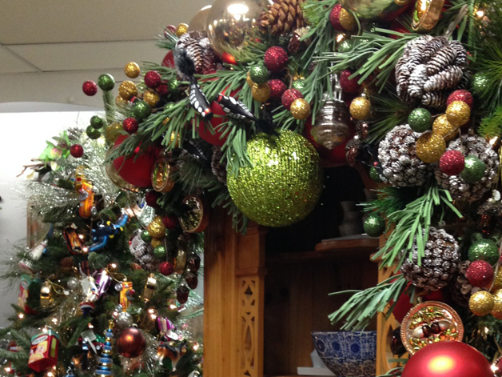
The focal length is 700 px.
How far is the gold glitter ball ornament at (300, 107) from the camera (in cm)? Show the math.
Edge pixels: (300, 98), (300, 120)
Real size: about 3.8 cm
Size in the image = 120 - 98 = 22 px
Depth = focal length * real size / size in the image = 700 * 3.8 / 22 = 120.9 cm
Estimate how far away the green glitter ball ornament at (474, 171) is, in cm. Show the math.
Edge pixels: (476, 156), (468, 183)
Real size: about 3.7 cm
Size in the image = sqrt((476 - 468)^2 + (183 - 156)^2) = 28 px
Depth = focal length * real size / size in the image = 700 * 3.7 / 28 = 92.5 cm
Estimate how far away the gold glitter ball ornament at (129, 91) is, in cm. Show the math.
Edge pixels: (128, 80), (128, 100)
Real size: about 4.4 cm
Size in the image = 100 - 80 = 20 px
Depth = focal length * real size / size in the image = 700 * 4.4 / 20 = 154.0 cm
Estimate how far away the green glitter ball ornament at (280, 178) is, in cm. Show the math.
Edge pixels: (279, 130), (279, 227)
Real size: about 18.0 cm
Size in the image = 227 - 130 = 97 px
Depth = focal length * real size / size in the image = 700 * 18.0 / 97 = 129.9 cm
